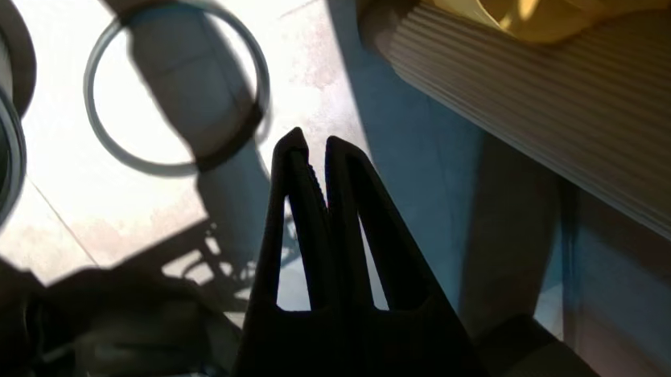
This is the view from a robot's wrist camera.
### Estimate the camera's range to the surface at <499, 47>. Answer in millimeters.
554

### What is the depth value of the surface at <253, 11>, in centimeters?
67.6

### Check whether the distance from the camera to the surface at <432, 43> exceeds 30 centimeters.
yes

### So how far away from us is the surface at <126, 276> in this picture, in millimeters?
831

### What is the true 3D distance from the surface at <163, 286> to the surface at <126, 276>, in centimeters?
6.6

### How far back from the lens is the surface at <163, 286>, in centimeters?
86.6

